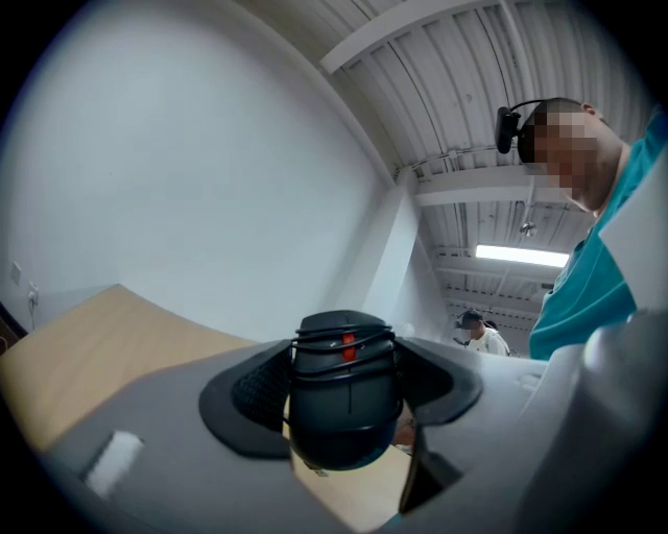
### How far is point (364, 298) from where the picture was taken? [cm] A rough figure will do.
115 centimeters.

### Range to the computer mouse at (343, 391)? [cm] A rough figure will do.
7 centimeters.

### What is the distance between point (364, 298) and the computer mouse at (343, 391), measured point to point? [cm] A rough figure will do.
111 centimeters.

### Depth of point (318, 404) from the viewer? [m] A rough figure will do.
0.07 meters.

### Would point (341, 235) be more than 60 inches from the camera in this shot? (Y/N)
N.

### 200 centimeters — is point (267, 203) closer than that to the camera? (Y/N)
Y.

